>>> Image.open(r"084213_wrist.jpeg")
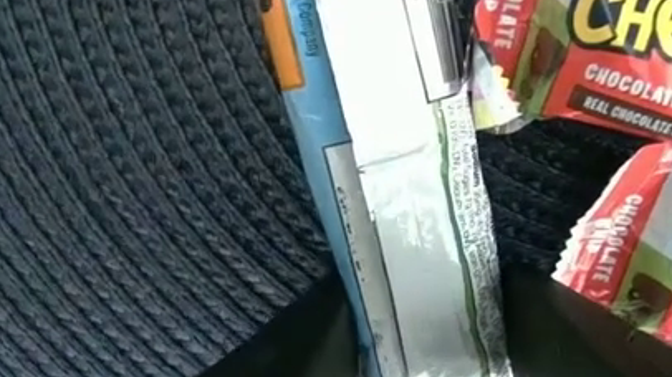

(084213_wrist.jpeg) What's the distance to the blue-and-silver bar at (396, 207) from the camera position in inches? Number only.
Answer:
3.5
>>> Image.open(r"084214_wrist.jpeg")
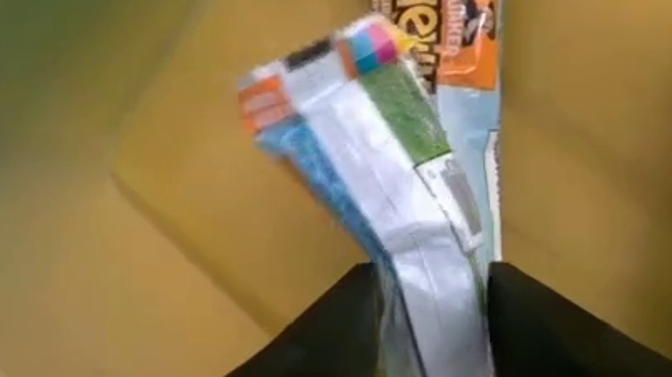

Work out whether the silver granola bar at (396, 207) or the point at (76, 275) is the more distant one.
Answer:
point at (76, 275)
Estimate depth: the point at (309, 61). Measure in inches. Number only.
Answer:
4.5
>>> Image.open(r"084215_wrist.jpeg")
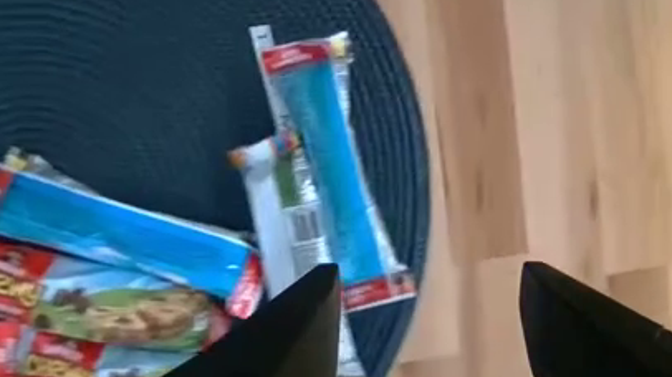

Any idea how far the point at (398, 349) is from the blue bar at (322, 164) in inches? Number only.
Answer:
4.2
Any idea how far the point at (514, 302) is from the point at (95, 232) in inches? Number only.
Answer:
8.2
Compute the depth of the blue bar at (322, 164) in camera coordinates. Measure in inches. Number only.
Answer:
9.7
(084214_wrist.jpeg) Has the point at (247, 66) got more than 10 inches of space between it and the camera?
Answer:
no
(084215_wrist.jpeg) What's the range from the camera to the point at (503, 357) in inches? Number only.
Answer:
11.1
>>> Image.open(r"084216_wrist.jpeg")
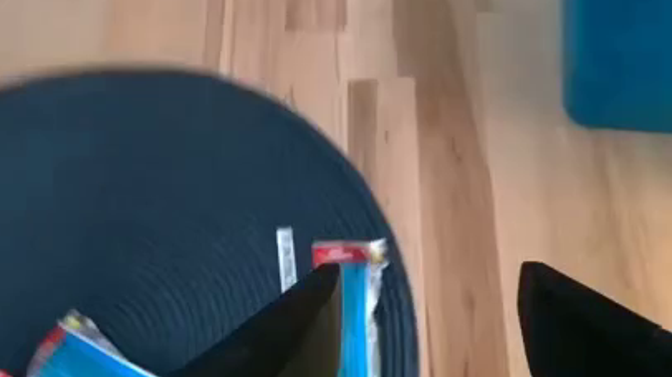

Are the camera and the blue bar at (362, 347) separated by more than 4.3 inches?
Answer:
yes
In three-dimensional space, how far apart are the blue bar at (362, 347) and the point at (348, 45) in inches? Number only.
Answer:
8.0
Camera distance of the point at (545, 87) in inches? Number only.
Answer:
13.2
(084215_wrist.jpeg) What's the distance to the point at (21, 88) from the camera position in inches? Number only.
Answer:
10.3
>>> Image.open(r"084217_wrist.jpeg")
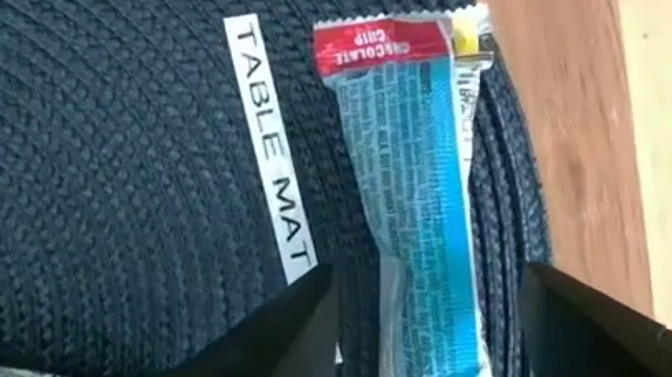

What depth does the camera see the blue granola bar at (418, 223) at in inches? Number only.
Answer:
4.6
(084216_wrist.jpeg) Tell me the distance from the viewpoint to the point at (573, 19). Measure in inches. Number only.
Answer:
12.0
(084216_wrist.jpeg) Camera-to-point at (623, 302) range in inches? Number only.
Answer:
11.2
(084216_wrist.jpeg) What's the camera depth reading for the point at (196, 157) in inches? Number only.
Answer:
13.8
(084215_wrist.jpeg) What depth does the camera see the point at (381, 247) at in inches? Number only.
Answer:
10.1
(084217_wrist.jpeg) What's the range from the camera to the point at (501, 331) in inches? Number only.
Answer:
5.5
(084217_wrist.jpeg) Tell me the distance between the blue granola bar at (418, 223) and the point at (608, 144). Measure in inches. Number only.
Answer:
2.6
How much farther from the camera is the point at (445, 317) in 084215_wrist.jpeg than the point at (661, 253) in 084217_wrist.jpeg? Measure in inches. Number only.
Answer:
5.5
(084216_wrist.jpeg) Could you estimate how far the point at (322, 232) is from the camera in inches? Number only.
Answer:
12.6
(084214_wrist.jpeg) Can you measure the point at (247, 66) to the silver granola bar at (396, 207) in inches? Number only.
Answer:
3.0
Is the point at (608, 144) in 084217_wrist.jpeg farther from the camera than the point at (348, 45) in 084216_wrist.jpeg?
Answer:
no
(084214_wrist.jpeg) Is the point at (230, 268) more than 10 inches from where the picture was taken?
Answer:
no
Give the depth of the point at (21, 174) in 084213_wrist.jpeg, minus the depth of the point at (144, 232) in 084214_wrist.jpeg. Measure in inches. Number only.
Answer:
-2.7
